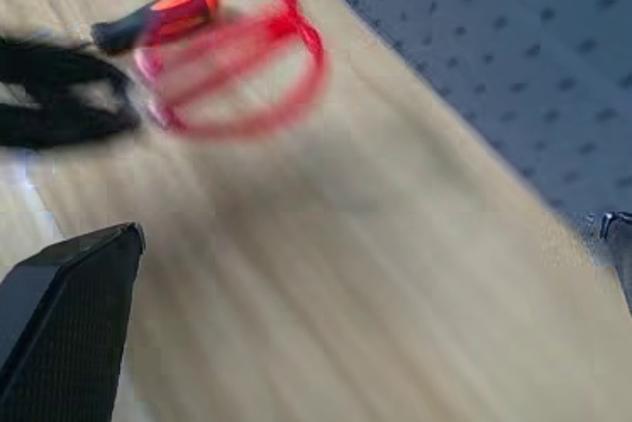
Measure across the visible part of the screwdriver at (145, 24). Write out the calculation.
Actual size ≈ 8.3 cm
Opposite edges: (95, 42), (217, 1)
Size in pixels = √((217 - 95)² + (42 - 1)²) = 129 px
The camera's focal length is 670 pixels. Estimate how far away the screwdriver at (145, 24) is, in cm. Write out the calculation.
Depth = focal length · actual size / size in pixels = 670 · 8.3 / 129 = 43.1 cm
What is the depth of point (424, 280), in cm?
34.5
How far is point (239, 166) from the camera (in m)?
0.383
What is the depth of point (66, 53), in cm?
28.1
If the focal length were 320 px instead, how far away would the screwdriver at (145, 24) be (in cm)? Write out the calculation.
Depth = focal length · actual size / size in pixels = 320 · 8.3 / 129 = 20.6 cm
